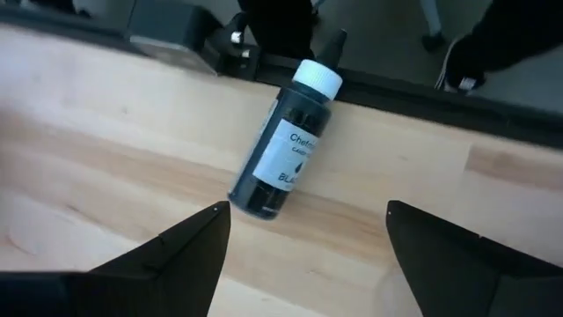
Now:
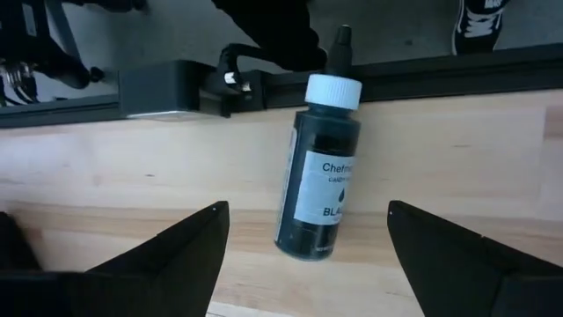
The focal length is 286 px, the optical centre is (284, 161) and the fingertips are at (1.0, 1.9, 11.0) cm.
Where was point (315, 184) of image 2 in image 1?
[279, 149]
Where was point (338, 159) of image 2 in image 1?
[305, 134]
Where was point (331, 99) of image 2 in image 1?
[315, 83]
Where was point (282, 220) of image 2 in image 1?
[242, 174]
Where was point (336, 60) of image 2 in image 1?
[327, 56]
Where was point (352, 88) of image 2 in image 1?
[334, 80]
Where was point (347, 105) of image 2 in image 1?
[326, 92]
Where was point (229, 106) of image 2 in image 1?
[224, 66]
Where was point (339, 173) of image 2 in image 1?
[303, 147]
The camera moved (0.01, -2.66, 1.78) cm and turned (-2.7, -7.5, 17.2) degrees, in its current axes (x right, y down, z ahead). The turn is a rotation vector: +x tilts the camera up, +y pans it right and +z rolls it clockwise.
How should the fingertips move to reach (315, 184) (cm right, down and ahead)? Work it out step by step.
Match in image 1: (279, 149)
Lens distortion: small
Corrected for the turn = (279, 149) rotated by (2.7, 7.5, -17.2) degrees = (311, 132)
Disparity in y = 132 − 184 = -52 px
Pixels from centre = 132 − 161 = -29 px
Depth = (focal length × move down − pixels from centre × move ahead) ÷ disparity = (286 × (-2.66) − (-29) × 1.78) ÷ (-52) = (-760.76 − (-51.62)) ÷ (-52) = -709.14 ÷ (-52) = 13.6 cm
Right of the camera = (x − centre x) × depth ÷ focal length = (315 − 284) × 13.6 ÷ 286 = 1.5 cm
Down from the camera = (y − centre y) × depth ÷ focal length = (184 − 161) × 13.6 ÷ 286 = 1.1 cm
From the fingertips = (right, down, depth) − fingertips = (1.5, 1.1, 13.6) − (1.0, 1.9, 11.0) = (0.5, -0.8, 2.6) cm
Is that point where the fingertips would close? no
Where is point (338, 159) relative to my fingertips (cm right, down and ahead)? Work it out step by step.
Match in image 1: (305, 134)
Lens distortion: small
Corrected for the turn = (305, 134) rotated by (2.7, 7.5, -17.2) degrees = (332, 109)
Disparity in y = 109 − 159 = -50 px
Pixels from centre = 109 − 161 = -52 px
Depth = (focal length × move down − pixels from centre × move ahead) ÷ disparity = (286 × (-2.66) − (-52) × 1.78) ÷ (-50) = (-760.76 − (-92.56)) ÷ (-50) = -668.2 ÷ (-50) = 13.4 cm
Right of the camera = (x − centre x) × depth ÷ focal length = (338 − 284) × 13.4 ÷ 286 = 2.5 cm
Down from the camera = (y − centre y) × depth ÷ focal length = (159 − 161) × 13.4 ÷ 286 = -0.1 cm
From the fingertips = (right, down, depth) − fingertips = (2.5, -0.1, 13.4) − (1.0, 1.9, 11.0) = (1.5, -2.0, 2.4) cm
Is that point where the fingertips would close? no
